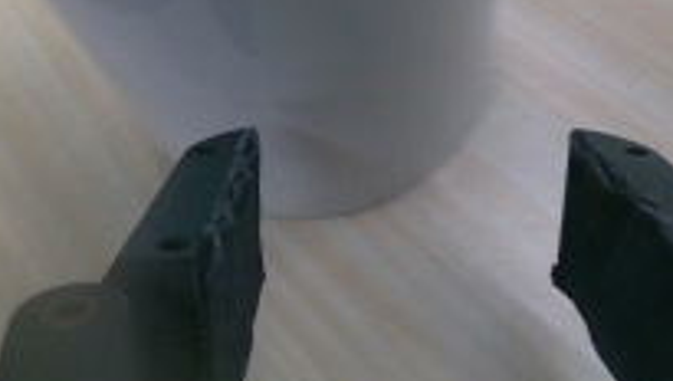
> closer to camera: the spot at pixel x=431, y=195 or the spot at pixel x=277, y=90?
The spot at pixel x=277, y=90
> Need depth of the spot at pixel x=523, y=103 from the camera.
Approximately 15.7 cm
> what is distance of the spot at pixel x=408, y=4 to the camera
Approximately 10.8 cm
